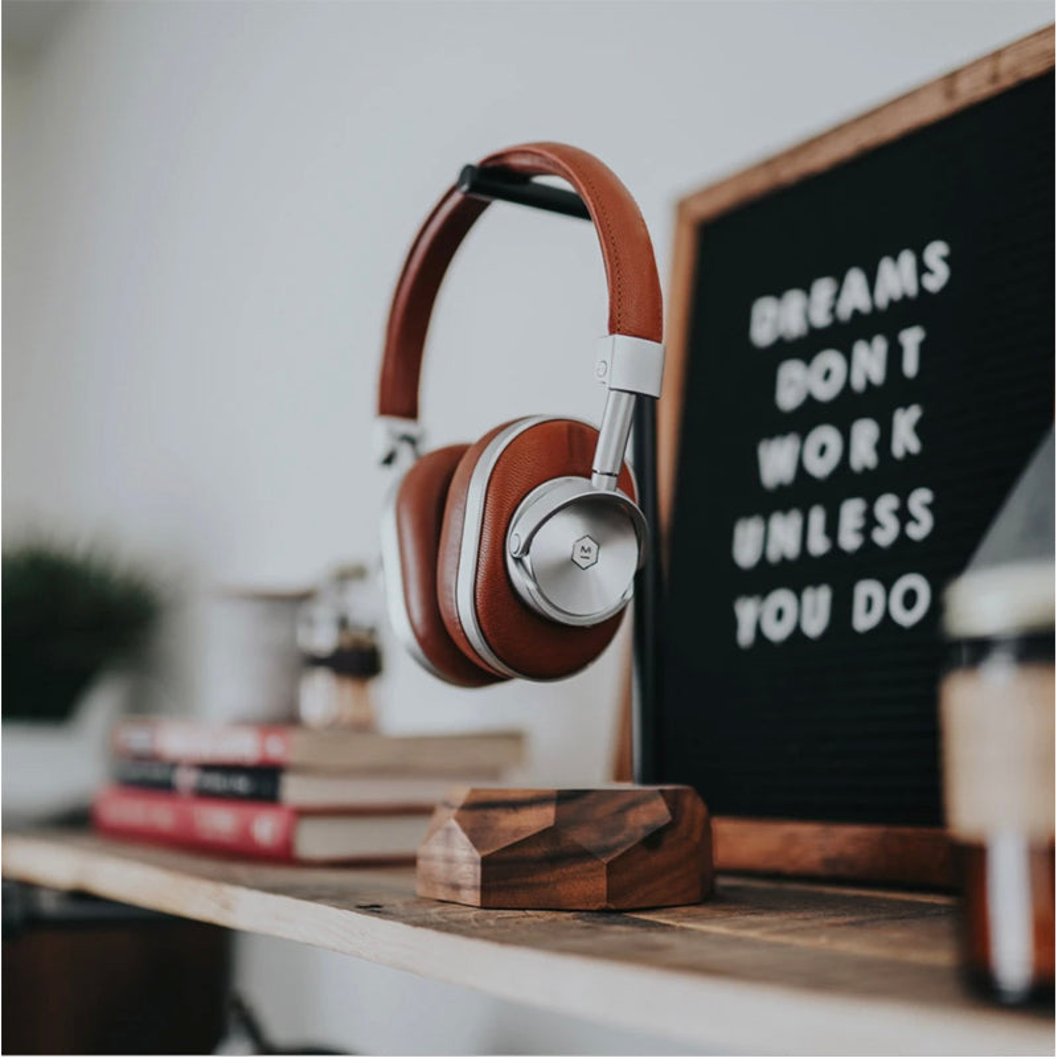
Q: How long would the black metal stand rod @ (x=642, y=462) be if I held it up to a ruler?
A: 24.2 centimeters
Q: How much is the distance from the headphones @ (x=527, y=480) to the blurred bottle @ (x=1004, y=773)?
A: 21.9 centimeters
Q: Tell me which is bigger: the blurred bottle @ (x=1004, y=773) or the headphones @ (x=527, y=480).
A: the headphones
